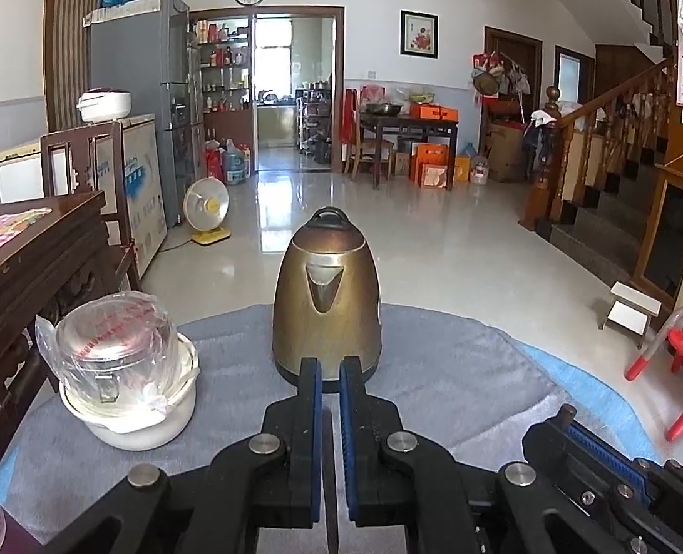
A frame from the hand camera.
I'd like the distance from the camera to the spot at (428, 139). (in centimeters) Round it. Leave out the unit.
413
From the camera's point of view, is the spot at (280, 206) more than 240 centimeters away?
yes
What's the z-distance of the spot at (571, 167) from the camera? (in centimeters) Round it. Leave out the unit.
263
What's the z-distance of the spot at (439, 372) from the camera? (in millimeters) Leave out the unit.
549
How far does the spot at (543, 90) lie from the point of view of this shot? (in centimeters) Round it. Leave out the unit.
429
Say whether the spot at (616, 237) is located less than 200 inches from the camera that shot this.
yes
